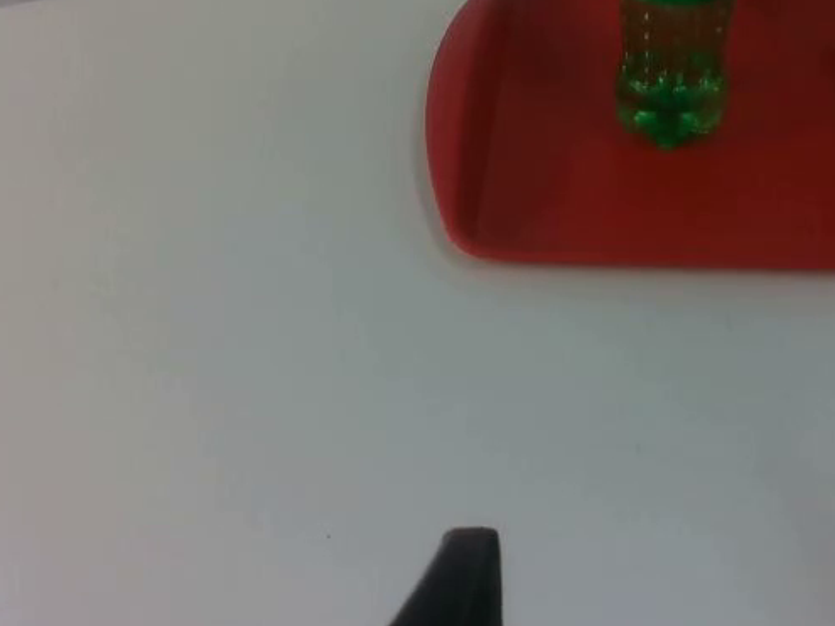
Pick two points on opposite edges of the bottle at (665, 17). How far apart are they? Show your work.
Real size: about 5.5 cm
Edge pixels: (621, 17), (728, 19)
Size in pixels = sqrt((728 - 621)^2 + (19 - 17)^2) = 107 px
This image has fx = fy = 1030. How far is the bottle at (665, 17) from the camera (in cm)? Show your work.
Depth = focal length * real size / size in pixels = 1030 * 5.5 / 107 = 52.9 cm
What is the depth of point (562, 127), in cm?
59.0
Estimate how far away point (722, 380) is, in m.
0.478
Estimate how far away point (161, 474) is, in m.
0.459
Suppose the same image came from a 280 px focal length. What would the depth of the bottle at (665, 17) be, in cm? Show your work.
Depth = focal length * real size / size in pixels = 280 * 5.5 / 107 = 14.4 cm
